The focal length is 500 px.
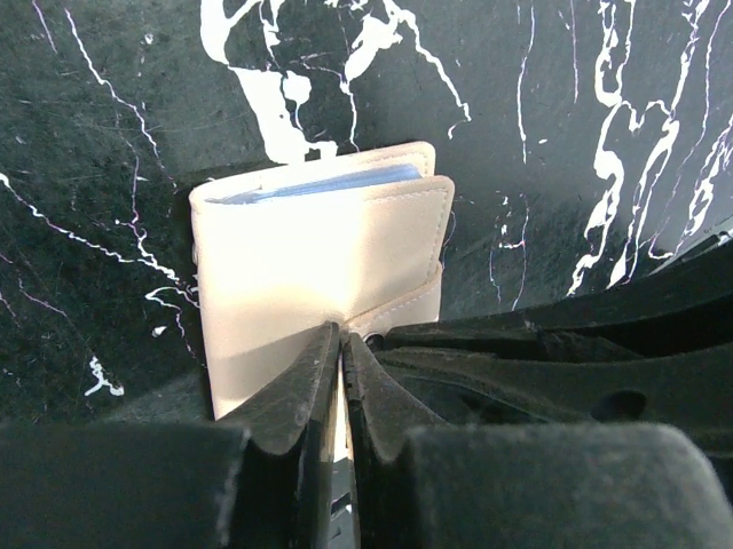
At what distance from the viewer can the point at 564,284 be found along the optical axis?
255mm

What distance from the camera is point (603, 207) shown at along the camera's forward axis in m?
0.241

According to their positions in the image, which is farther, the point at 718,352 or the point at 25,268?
the point at 25,268

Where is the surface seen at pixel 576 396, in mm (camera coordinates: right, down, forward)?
(39, 23, 94)

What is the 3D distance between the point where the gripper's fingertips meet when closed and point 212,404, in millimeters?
47

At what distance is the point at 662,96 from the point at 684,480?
239mm

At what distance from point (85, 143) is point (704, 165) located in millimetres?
312

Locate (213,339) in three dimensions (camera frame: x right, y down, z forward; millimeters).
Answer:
(-41, 17, 131)

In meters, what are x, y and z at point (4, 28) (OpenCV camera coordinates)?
(-0.064, -0.044, 0.084)

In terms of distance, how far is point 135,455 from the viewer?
0.105 feet

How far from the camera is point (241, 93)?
11.5cm

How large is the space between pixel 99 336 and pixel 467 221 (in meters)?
0.128

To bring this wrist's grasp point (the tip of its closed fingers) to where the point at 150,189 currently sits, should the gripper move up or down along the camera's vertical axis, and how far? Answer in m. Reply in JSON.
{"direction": "up", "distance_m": 0.039}

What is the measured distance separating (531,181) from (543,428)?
0.580 feet

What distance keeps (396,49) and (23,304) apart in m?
0.112

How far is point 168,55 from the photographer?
0.334 ft

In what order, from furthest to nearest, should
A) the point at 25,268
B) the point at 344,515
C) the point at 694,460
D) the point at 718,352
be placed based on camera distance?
the point at 344,515
the point at 25,268
the point at 718,352
the point at 694,460

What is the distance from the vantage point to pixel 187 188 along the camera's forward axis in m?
0.118

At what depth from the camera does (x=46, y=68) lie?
91mm

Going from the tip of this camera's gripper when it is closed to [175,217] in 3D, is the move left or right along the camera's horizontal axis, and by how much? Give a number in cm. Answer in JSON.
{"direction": "left", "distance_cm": 3.8}

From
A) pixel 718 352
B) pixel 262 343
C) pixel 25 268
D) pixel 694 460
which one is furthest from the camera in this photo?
pixel 262 343

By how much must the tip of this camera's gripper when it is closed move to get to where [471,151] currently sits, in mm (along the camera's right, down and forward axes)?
(44, -61, 20)

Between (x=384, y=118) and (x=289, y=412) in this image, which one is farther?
(x=384, y=118)

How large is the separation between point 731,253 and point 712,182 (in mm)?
257

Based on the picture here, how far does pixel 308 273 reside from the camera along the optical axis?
13.5 centimetres

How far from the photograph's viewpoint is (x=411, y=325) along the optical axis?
0.154 meters

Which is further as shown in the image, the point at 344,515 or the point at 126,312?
the point at 344,515
